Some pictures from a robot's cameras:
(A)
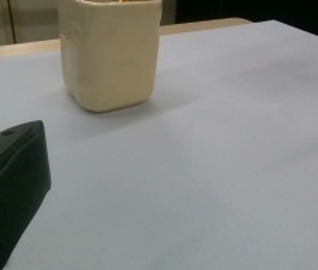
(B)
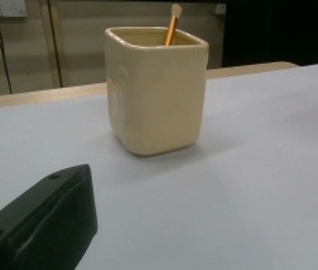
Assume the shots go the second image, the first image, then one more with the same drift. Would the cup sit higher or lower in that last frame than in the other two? Higher
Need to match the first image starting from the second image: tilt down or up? Down
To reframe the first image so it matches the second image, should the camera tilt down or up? Up
